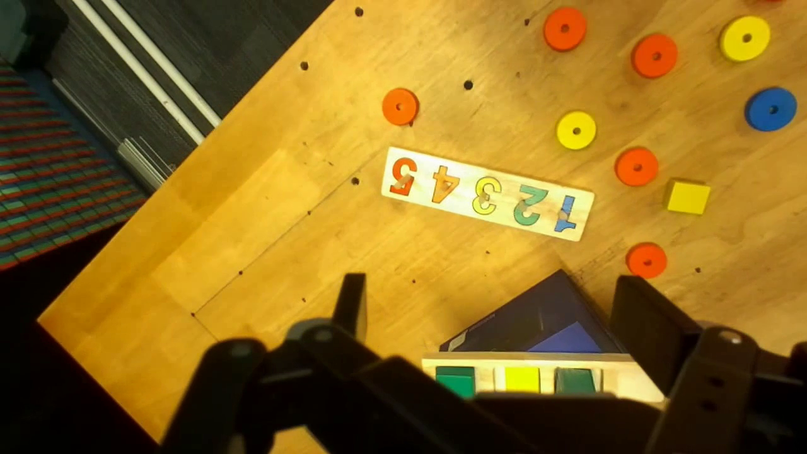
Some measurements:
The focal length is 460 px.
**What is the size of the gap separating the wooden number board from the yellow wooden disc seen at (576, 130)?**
3.7 cm

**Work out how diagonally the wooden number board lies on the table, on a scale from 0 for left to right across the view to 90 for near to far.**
11°

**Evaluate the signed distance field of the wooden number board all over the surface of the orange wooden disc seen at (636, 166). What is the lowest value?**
2.8 cm

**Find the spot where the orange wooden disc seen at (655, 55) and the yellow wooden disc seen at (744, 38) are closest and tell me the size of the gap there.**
3.5 cm

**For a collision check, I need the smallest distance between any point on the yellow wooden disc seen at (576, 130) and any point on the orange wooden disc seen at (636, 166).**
3.3 cm

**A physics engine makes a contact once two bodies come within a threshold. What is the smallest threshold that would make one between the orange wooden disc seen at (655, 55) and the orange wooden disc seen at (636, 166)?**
6.5 cm

